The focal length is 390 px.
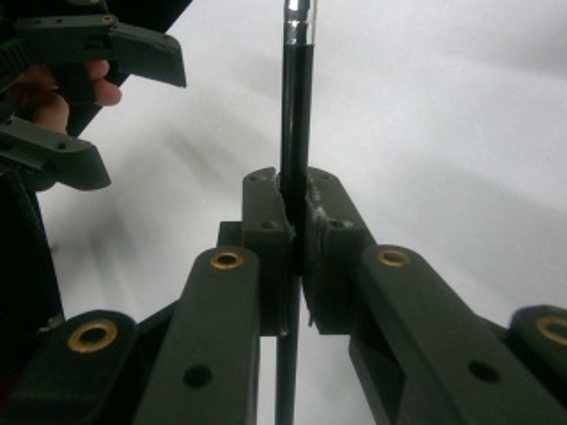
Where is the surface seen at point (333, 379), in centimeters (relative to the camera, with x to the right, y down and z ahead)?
(1.9, 6.2, 14.5)

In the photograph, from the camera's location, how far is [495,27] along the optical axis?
18.1 cm

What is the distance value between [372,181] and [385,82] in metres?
0.061

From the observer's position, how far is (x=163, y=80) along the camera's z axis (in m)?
0.201

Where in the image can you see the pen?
(295, 107)

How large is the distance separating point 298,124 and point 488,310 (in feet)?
0.292

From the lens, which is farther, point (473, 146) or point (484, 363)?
point (473, 146)

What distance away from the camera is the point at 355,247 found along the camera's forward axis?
0.081 metres

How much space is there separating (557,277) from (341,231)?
8.5 centimetres

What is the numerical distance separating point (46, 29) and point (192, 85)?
6.56 inches

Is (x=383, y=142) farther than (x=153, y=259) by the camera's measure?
No

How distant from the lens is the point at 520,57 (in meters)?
0.167

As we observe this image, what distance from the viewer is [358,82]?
216 mm

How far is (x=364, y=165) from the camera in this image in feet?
0.609

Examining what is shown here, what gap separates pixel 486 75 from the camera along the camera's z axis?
0.172 meters

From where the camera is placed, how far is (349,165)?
0.627 feet

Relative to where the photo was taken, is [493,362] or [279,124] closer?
[493,362]

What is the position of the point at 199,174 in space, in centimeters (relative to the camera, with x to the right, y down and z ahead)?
(-5.8, -2.6, 26.4)
